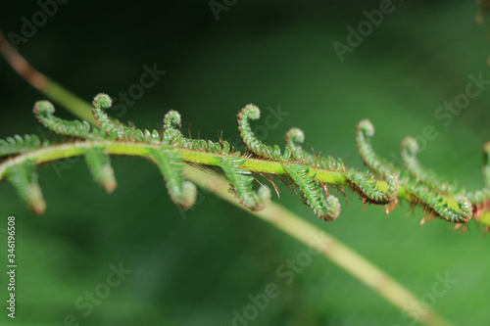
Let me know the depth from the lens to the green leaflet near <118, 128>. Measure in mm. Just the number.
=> 229
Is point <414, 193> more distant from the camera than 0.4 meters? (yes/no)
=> no
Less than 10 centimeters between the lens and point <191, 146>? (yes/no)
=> no
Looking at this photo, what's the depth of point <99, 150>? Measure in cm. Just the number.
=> 21.3
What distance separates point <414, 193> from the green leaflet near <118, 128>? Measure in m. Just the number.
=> 0.108
